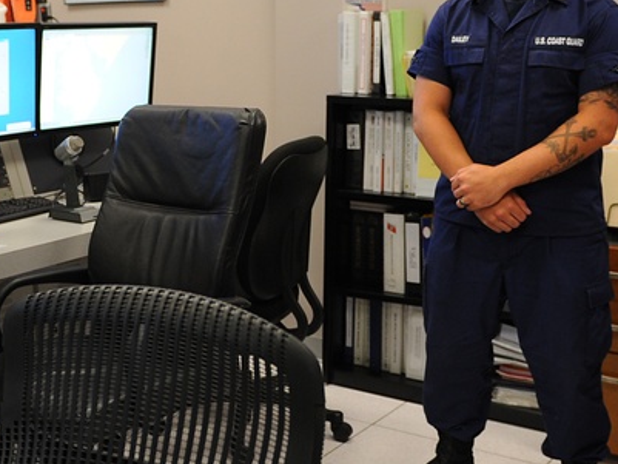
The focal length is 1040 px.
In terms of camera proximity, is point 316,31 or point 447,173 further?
point 316,31

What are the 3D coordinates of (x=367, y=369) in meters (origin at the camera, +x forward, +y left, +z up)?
(3.95, -0.22, -0.52)

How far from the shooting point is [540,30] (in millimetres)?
2699

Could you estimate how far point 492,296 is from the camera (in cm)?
280

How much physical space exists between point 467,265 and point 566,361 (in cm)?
35

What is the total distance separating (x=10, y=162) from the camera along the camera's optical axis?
3417mm

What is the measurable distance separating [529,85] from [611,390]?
3.41ft

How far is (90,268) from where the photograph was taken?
9.71ft

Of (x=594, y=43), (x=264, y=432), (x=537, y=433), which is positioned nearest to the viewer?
(x=264, y=432)

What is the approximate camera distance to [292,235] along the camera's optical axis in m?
3.07

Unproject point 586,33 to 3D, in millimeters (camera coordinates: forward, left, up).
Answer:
(2686, -689, 498)

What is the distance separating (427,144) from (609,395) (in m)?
1.00

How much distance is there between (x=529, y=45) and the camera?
2.70 meters

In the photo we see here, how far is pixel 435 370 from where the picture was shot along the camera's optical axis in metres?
2.90

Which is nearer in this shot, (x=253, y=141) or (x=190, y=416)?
(x=190, y=416)

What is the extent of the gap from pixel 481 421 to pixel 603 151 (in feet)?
2.73

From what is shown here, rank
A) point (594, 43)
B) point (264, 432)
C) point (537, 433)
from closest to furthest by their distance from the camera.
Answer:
point (264, 432) → point (594, 43) → point (537, 433)

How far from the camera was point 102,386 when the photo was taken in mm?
1349

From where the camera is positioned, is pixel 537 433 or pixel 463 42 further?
pixel 537 433

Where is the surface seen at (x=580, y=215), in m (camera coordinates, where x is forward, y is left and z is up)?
(2.69, -0.68, 0.04)

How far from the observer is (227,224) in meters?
2.82

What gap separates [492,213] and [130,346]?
153 cm

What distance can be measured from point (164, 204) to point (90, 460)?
165 centimetres
